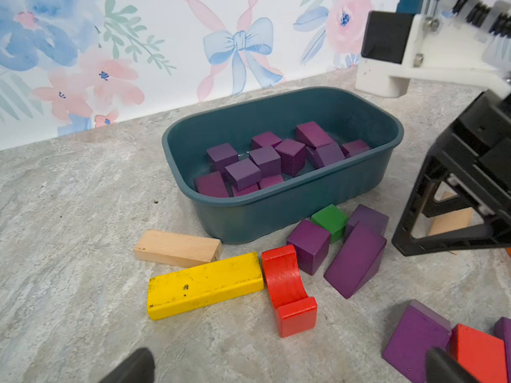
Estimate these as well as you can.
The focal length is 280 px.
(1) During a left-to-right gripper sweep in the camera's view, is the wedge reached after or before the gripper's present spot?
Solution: after
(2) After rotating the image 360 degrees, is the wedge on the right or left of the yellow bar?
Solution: right
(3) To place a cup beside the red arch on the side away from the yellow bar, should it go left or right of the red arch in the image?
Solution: right
